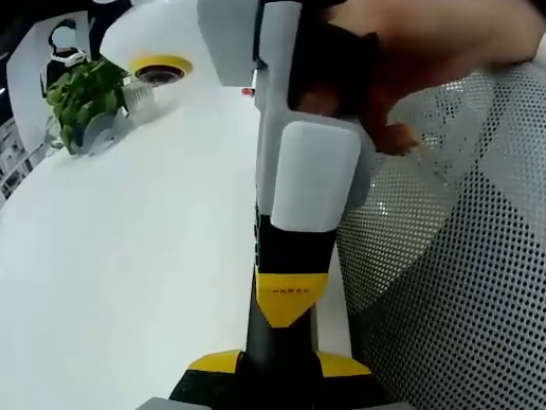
Is distance camera to the desk at (x=110, y=286) smaller than 0.32 m? Reply YES or NO.
Answer:
YES
Check the photo: how much farther is the point at (x=129, y=119) than the point at (x=178, y=142)?
Answer:
0.142 m
If you stretched a string from the point at (x=253, y=135) straight to the desk at (x=110, y=286), how long would it be?
Answer:
0.296 m
How far from the camera would you say the point at (x=314, y=144) is?
Answer:
0.053 m
Say how far the point at (x=126, y=338) is from the point at (x=129, y=119).
Answer:
0.594 m
Estimate the true distance between the point at (x=178, y=142) and the point at (x=232, y=227).
Answer:
0.247 m
Is the gap between the camera and the point at (x=126, y=338) smaller than 0.19 m? Reply YES or NO.
Answer:
YES
